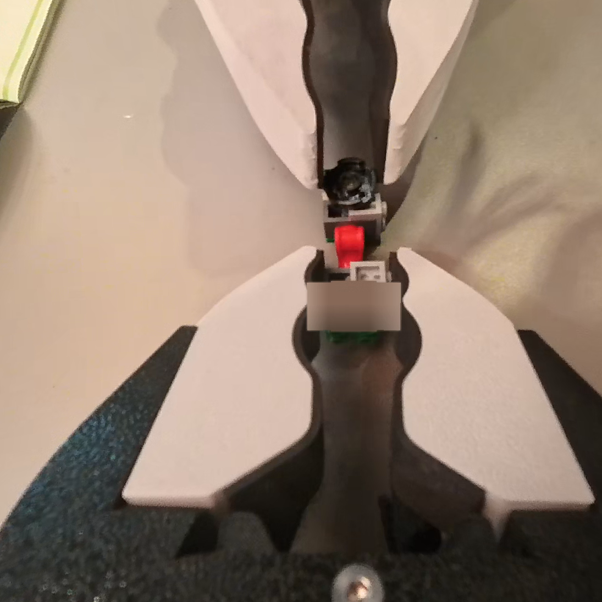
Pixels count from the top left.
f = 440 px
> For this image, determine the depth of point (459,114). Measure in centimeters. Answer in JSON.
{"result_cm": 15.3}
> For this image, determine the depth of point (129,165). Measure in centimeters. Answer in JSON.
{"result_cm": 17.3}
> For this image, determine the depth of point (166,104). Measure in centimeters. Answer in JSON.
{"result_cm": 17.7}
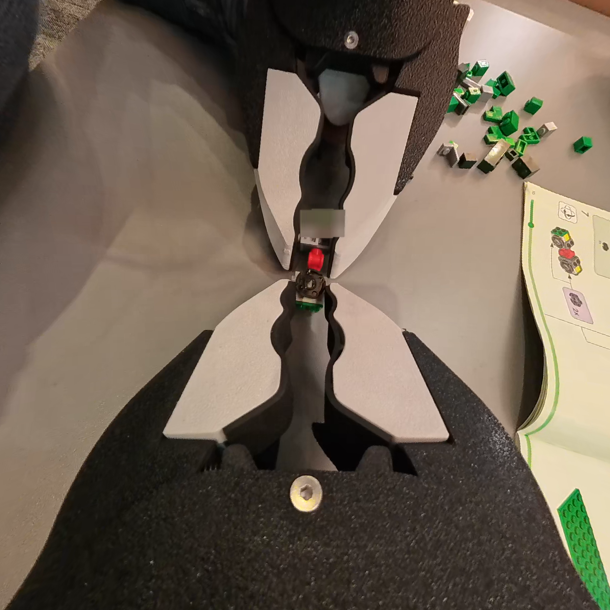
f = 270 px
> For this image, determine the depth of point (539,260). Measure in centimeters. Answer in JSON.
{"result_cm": 19.5}
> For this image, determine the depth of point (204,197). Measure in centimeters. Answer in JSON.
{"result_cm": 17.7}
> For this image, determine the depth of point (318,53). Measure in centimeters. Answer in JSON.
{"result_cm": 11.7}
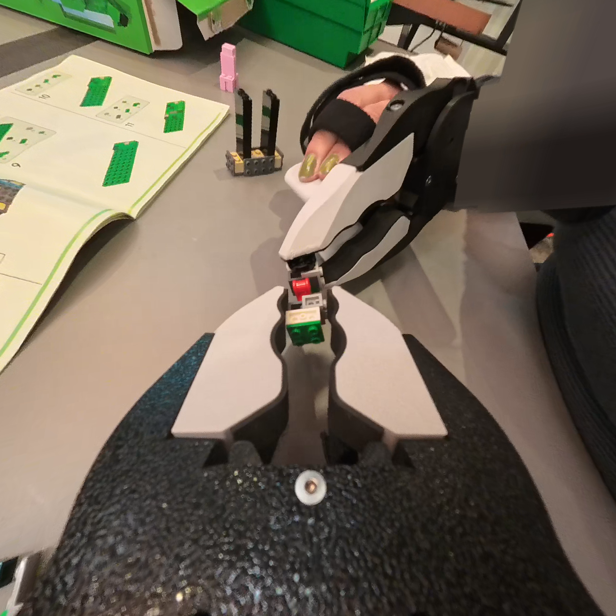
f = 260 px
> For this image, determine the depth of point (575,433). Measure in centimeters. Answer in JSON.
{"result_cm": 18.0}
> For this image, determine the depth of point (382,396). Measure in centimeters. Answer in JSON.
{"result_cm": 7.2}
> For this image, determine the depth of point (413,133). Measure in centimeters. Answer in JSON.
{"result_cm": 13.5}
